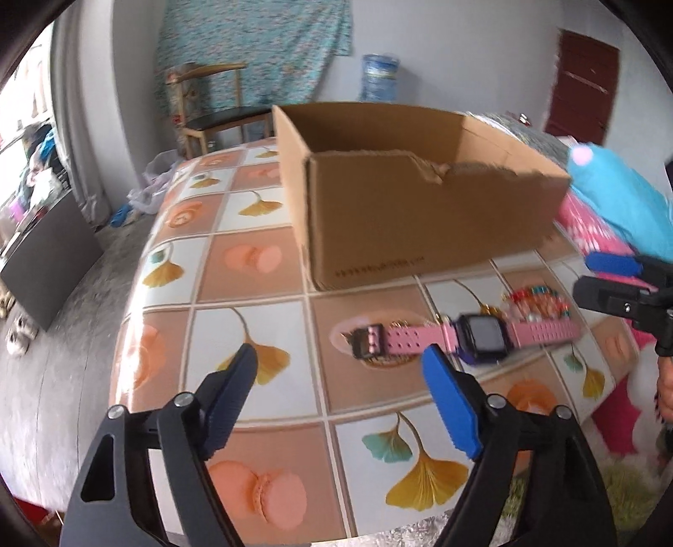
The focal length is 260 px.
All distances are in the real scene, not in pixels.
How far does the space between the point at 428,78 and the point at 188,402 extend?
90.94 inches

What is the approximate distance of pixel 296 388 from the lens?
16.1 cm

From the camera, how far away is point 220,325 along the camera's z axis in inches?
7.44

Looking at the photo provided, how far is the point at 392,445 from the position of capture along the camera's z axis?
136mm

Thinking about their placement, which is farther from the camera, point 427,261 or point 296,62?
point 296,62

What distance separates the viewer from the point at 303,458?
5.08 inches

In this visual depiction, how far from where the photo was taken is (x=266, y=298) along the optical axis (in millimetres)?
211

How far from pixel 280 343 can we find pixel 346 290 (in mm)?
72

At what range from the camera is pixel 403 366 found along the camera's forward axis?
0.174 m

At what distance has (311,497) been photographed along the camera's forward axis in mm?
112

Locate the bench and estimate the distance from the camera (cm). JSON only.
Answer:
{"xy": [228, 120], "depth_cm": 96.4}

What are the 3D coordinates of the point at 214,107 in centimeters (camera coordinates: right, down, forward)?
(-87.8, -125.4, 137.8)

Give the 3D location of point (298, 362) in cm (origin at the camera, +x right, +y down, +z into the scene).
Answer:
(-2.8, 5.6, 17.4)

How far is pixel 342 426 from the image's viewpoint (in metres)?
0.145

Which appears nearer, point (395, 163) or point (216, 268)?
point (395, 163)

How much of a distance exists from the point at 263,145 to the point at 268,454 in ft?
1.773

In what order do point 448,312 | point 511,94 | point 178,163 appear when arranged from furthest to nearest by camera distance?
point 511,94 > point 178,163 > point 448,312

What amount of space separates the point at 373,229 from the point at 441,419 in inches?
5.42
